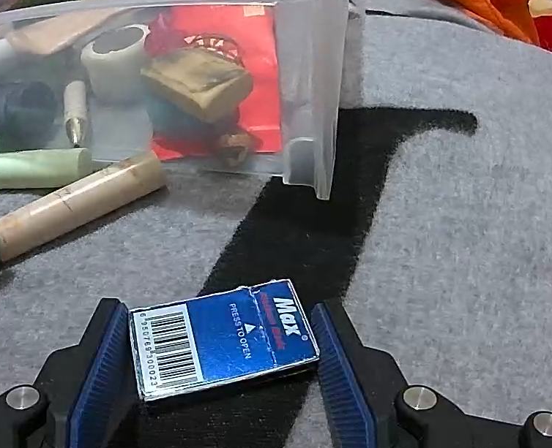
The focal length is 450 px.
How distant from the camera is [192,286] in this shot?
0.14 meters

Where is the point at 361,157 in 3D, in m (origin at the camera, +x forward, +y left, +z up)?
(0.169, -0.033, 0.025)

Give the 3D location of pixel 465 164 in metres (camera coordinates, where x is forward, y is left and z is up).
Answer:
(0.160, -0.073, 0.021)

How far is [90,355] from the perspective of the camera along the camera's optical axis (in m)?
0.09

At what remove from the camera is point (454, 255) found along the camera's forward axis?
0.458ft

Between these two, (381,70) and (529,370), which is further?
(381,70)

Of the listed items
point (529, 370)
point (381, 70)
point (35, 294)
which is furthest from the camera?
point (381, 70)

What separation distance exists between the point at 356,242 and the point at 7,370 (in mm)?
117

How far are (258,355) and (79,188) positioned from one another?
88mm

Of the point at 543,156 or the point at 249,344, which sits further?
the point at 543,156

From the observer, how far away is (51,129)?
0.535 feet

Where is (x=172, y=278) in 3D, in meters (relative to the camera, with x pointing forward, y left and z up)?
(0.137, 0.032, -0.017)

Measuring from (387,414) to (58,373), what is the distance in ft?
0.21

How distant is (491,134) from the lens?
0.17 meters

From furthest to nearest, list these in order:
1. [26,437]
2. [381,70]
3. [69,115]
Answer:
[381,70] → [69,115] → [26,437]

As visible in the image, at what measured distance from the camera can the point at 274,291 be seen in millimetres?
124

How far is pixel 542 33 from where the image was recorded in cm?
53.2

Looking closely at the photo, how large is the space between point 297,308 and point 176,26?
85 mm

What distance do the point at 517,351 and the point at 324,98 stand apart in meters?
0.10

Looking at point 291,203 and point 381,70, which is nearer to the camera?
point 291,203

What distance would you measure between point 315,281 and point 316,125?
0.05 metres

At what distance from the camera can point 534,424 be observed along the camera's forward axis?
0.228ft

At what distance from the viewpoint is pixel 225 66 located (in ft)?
0.41
